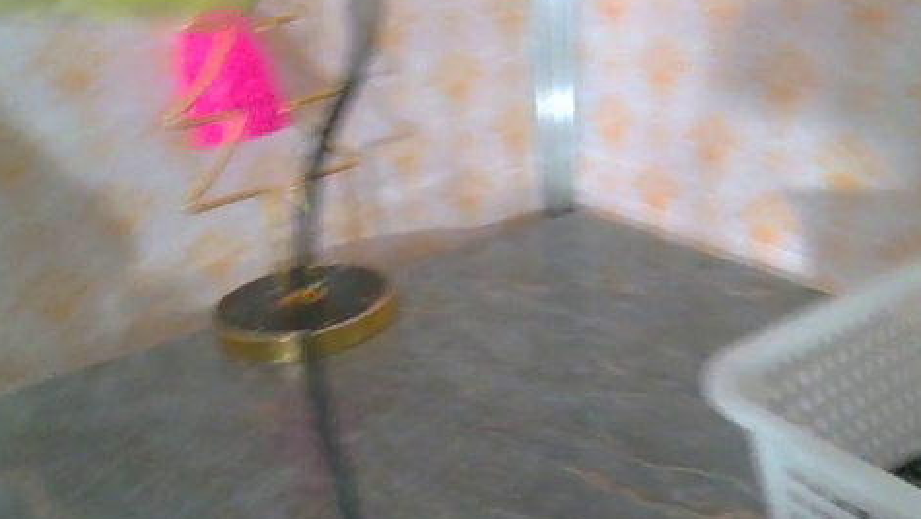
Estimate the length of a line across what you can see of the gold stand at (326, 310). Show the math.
Actual span: about 14.8 cm
Edges: (215, 331), (397, 298)
Span in pixels = sqrt((397 - 215)^2 + (331 - 298)^2) = 185 px
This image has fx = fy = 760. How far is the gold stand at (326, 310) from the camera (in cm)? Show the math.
Depth = focal length * actual span / span in pixels = 760 * 14.8 / 185 = 60.8 cm
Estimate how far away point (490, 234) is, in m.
0.816
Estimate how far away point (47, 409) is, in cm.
55.7
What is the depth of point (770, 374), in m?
0.344
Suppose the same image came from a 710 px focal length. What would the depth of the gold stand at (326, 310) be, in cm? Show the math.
Depth = focal length * actual span / span in pixels = 710 * 14.8 / 185 = 56.8 cm
